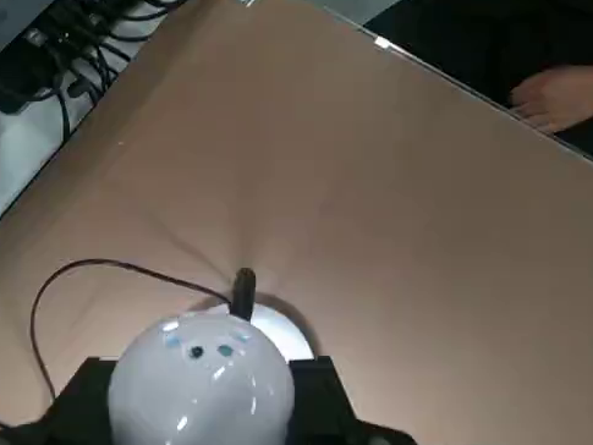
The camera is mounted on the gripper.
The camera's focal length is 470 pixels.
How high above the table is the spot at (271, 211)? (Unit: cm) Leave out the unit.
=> 0.0
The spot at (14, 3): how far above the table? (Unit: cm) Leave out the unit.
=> 6.9
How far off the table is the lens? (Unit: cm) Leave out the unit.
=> 49.8
